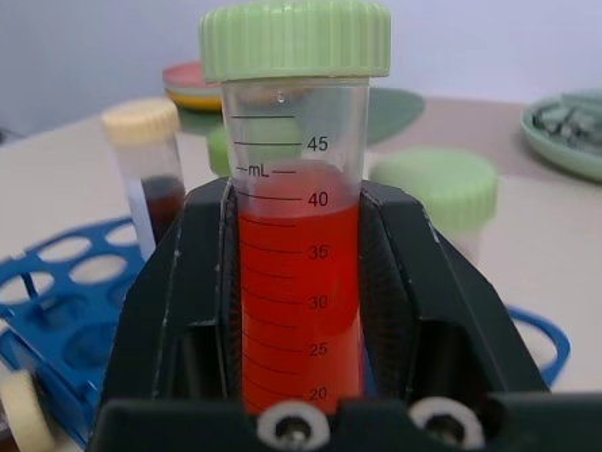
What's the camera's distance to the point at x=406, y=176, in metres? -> 0.132 metres
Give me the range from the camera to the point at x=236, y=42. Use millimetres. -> 80 millimetres
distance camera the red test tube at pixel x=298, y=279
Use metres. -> 0.098 metres
